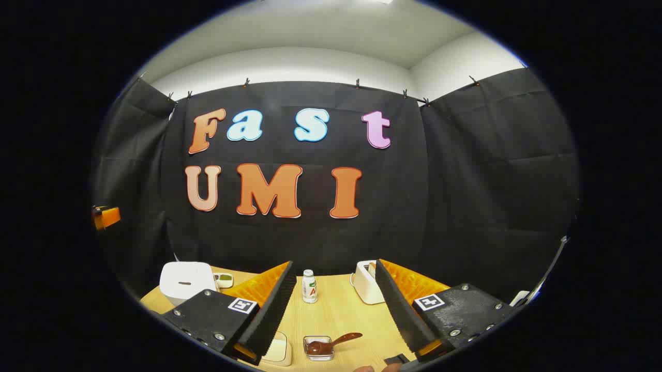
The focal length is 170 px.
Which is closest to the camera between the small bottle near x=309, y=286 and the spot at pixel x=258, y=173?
small bottle near x=309, y=286
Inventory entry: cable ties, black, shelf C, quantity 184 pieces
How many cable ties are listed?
The entry lists 184 pieces.
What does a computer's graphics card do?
It processes and produces the images shown on the screen.
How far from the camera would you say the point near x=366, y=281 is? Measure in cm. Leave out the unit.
50.0
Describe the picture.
A fisheye view shows a two-jawed gripper over a light wooden table with a bottle and other items, in front of black cloth with colourful letters spelling "Fast UMI".
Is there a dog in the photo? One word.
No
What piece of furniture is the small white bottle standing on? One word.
Table
